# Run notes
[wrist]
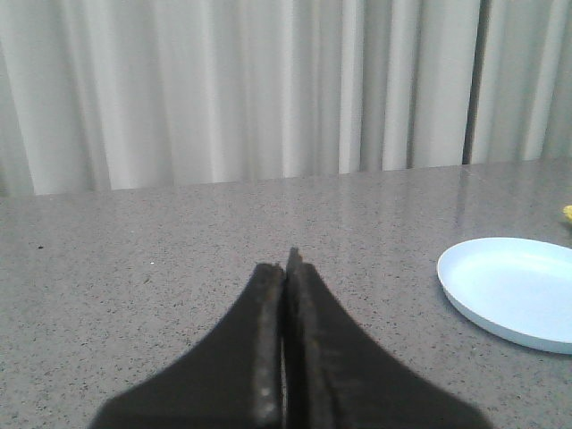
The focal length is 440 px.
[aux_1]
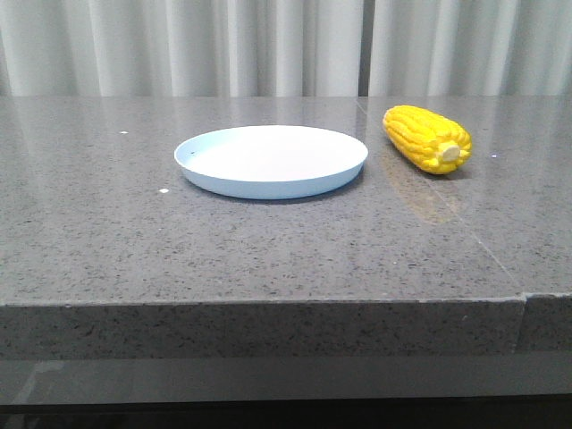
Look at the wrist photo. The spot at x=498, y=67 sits 80.0 cm from the camera.
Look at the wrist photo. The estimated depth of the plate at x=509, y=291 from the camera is 44.8 cm.
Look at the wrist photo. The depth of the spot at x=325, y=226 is 60.9 cm.
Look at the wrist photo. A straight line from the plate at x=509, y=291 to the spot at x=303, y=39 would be 49.7 cm long.
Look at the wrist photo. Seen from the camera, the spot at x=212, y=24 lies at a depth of 69.8 cm.
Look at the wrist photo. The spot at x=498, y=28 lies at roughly 77.3 cm from the camera.
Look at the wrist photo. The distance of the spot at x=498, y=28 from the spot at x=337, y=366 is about 85.1 cm.
